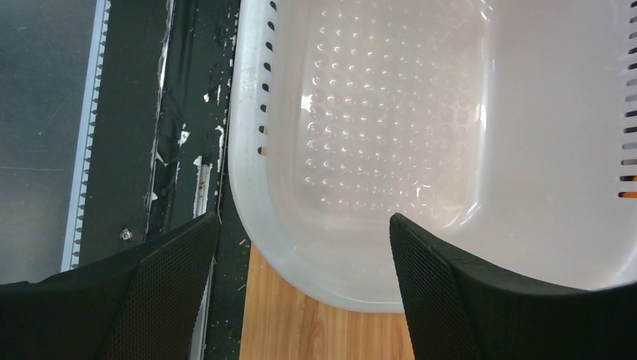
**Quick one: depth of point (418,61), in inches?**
13.8 in

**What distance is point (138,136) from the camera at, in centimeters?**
30.0 cm

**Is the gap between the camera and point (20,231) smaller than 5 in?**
nope

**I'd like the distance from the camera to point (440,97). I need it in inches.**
13.9 in

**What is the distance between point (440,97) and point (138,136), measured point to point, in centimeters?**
31.0 cm

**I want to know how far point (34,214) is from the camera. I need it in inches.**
11.2 in

